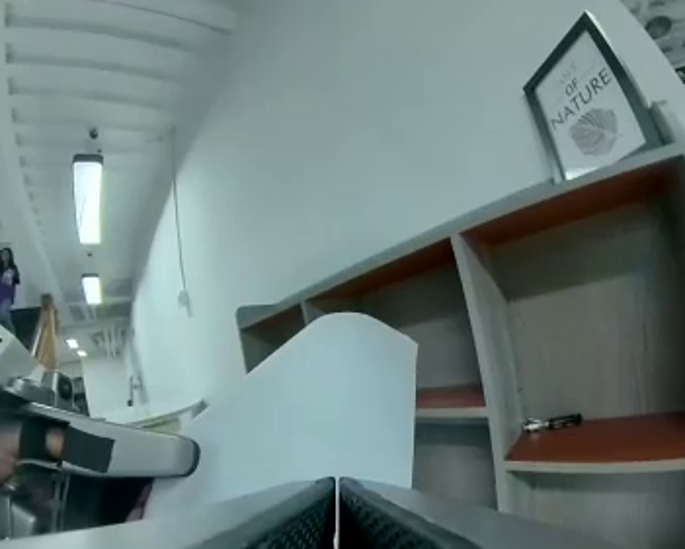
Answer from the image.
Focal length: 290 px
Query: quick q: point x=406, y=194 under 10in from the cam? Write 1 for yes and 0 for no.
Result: 0
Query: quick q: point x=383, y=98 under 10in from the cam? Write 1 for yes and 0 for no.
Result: 0
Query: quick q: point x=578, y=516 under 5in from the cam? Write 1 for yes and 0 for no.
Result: 0
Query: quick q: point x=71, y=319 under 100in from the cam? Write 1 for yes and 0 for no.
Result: 0
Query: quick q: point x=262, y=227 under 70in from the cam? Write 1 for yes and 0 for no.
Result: 1
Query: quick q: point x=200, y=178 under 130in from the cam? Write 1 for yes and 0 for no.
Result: 1
